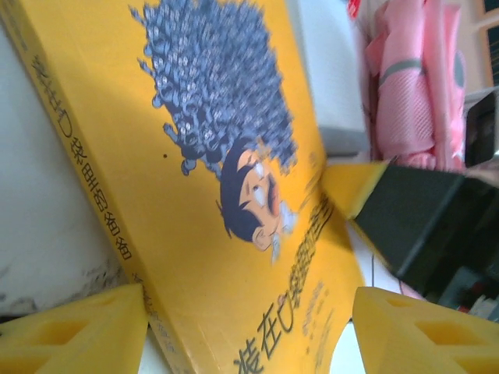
The yellow book at (x=195, y=257) is where the student bag at (x=413, y=86) has to end up. Which way does it move, left or right?
Answer: Left.
Should the student bag at (x=413, y=86) go down or up in the frame in order to reach the yellow book at (x=195, y=257)?
Answer: Down.
depth check: moving the yellow book at (x=195, y=257) to the student bag at (x=413, y=86), does it go closer to the camera or farther from it?
Answer: Farther.
